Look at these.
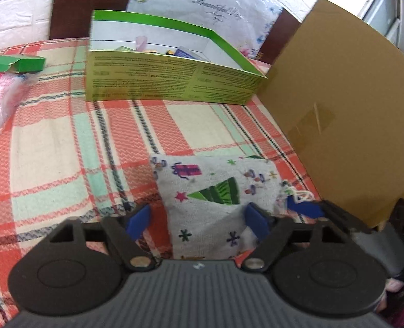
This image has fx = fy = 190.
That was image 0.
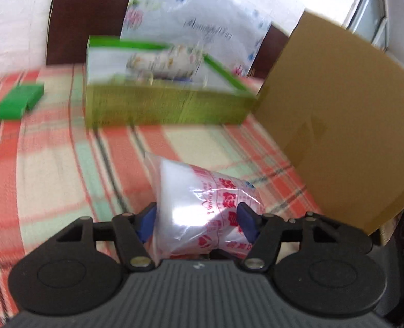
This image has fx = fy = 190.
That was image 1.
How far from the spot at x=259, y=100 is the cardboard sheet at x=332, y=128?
Between the cardboard sheet at x=332, y=128 and the spot at x=259, y=100, the distance is 0.178 meters.
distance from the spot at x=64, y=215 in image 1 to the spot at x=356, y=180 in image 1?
The spot at x=64, y=215 in image 1 and the spot at x=356, y=180 in image 1 are 0.368 meters apart.
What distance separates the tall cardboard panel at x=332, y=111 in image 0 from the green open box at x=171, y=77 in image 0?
The actual distance between the tall cardboard panel at x=332, y=111 in image 0 and the green open box at x=171, y=77 in image 0 is close to 0.250 meters.
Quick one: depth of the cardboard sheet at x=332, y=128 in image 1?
In camera coordinates, the cardboard sheet at x=332, y=128 in image 1 has a depth of 0.257 meters.
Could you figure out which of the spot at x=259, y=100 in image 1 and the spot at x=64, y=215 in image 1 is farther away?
In terms of distance to the camera, between the spot at x=259, y=100 in image 1 and the spot at x=64, y=215 in image 1 the larger belongs to the spot at x=259, y=100 in image 1.
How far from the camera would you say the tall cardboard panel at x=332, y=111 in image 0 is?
The estimated depth of the tall cardboard panel at x=332, y=111 in image 0 from the camera is 0.251 meters.
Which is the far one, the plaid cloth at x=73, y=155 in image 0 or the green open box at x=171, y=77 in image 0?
Of the plaid cloth at x=73, y=155 in image 0 and the green open box at x=171, y=77 in image 0, the one sitting further away is the green open box.
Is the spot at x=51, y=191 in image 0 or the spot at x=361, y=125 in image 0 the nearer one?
Depth-wise, of the spot at x=51, y=191 in image 0 and the spot at x=361, y=125 in image 0, the nearer is the spot at x=51, y=191 in image 0.
